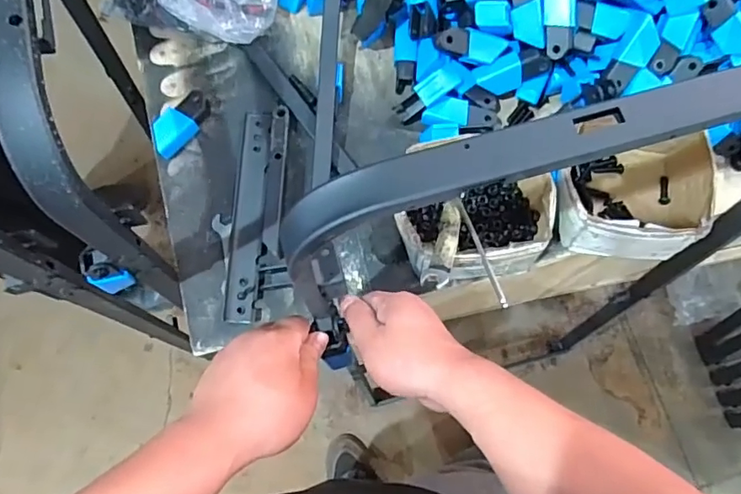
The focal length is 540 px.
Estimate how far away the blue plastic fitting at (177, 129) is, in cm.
63.5
